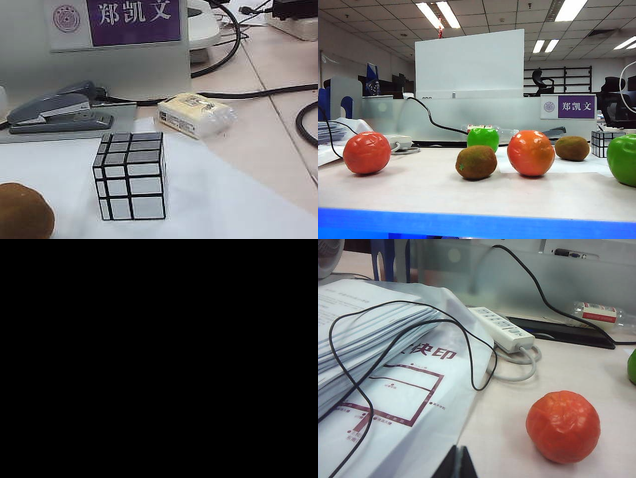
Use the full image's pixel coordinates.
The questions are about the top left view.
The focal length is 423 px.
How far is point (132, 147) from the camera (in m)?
0.375
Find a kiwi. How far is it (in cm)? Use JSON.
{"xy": [13, 222], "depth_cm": 32.8}
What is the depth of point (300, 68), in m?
0.655
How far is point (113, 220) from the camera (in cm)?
37.9
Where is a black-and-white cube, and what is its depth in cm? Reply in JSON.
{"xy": [130, 174], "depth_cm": 35.4}
